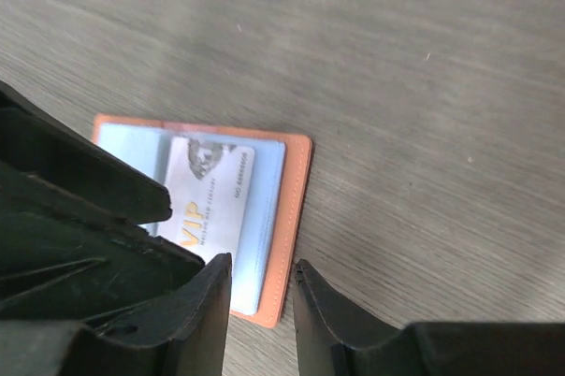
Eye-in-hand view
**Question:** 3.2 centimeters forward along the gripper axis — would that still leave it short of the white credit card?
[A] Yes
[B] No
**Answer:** [A] Yes

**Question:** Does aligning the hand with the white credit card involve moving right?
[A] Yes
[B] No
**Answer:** [B] No

